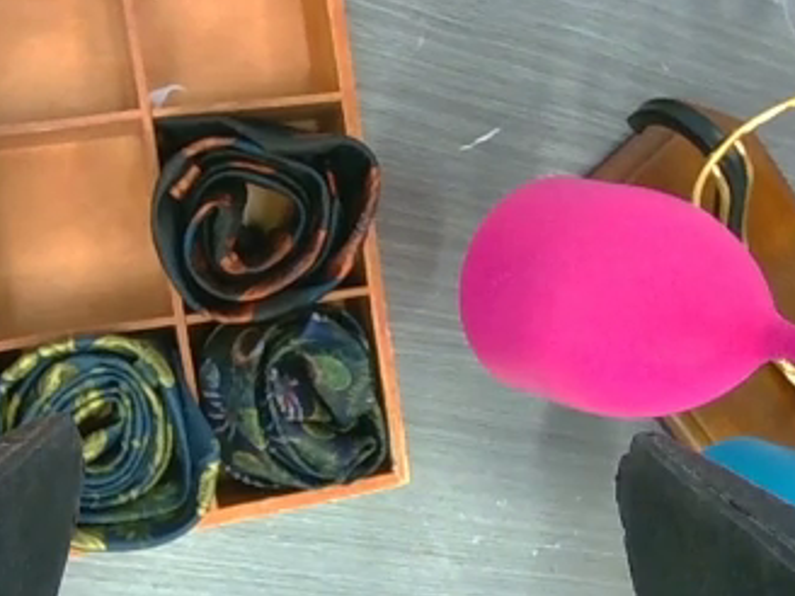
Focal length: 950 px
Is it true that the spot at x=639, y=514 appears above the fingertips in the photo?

No.

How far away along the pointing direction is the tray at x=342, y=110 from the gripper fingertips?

Roughly 24.9 cm.

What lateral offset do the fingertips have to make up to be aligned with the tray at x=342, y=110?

It comes to 0.7 cm to the left.

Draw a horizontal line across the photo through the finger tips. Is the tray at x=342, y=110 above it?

Yes.

